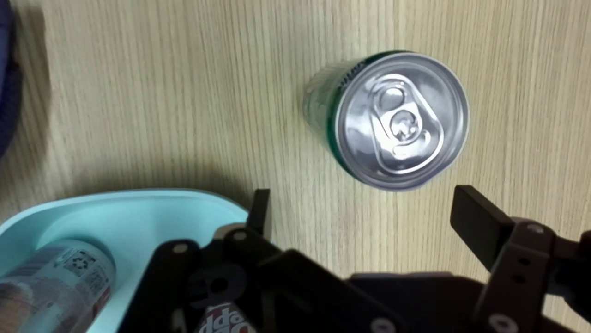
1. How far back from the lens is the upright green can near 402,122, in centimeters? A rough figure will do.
Somewhere near 14 cm.
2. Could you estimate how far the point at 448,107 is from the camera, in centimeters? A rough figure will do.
Roughly 14 cm from the viewpoint.
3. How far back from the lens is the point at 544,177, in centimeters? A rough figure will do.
28 cm.
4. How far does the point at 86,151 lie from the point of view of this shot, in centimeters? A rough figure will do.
23 cm or so.
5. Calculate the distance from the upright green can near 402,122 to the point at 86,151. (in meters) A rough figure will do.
Straight line: 0.21 m.
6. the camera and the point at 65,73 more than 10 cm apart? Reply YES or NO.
YES.
